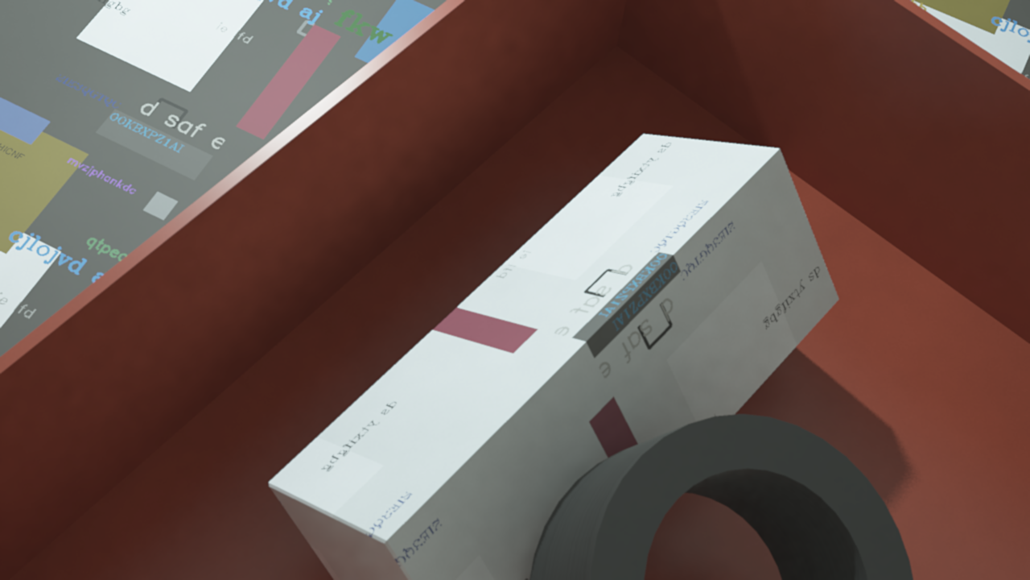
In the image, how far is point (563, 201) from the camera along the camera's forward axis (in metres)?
0.618

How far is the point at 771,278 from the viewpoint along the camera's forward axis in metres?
0.529

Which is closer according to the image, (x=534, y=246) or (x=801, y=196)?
(x=534, y=246)

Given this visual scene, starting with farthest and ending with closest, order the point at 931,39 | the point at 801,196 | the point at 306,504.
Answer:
the point at 801,196 → the point at 931,39 → the point at 306,504

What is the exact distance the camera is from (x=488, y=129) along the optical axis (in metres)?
0.606

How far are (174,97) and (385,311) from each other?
0.137 meters

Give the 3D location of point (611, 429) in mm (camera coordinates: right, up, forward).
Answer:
(32, -45, 490)

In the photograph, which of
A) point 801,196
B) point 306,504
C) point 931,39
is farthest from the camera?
point 801,196

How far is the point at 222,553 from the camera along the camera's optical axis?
20.93 inches

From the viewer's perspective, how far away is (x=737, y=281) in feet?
1.699

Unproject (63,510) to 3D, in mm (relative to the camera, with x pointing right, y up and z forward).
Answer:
(-156, -76, 520)

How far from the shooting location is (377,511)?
45.2 cm

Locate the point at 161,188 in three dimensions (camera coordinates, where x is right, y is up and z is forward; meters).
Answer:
(-0.143, 0.041, 0.610)

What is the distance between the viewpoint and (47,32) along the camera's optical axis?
2.117ft

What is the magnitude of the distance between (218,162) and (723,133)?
0.213 m

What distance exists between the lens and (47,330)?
0.440 m

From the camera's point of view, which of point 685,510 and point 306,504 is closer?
point 306,504

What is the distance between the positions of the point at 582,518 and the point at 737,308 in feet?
0.366

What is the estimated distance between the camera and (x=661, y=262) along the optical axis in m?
0.495

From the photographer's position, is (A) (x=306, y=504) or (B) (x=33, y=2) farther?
(B) (x=33, y=2)

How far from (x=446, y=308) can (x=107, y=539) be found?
15.3 centimetres

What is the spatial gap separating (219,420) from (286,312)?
0.153 ft
